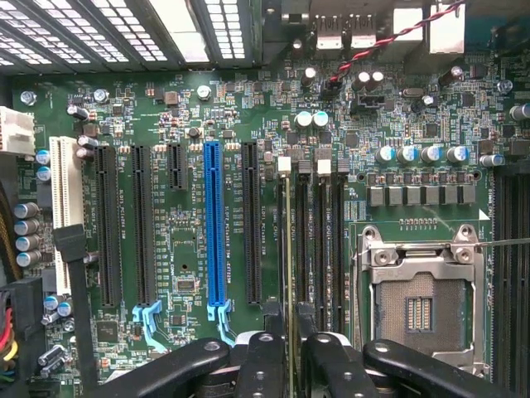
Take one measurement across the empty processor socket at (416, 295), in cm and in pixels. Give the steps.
Real size ≈ 6.7 cm
Opposite edges: (369, 295), (484, 295)
Size in the image = 484 - 369 = 115 px
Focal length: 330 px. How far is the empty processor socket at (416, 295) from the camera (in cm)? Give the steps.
Distance from the camera = focal length × real size / size in the image = 330 × 6.7 / 115 = 19.2 cm
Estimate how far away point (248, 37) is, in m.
0.15
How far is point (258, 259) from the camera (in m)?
0.19
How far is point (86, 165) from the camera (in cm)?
18.7
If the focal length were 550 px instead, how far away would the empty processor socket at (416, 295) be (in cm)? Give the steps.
Distance from the camera = focal length × real size / size in the image = 550 × 6.7 / 115 = 32.0 cm
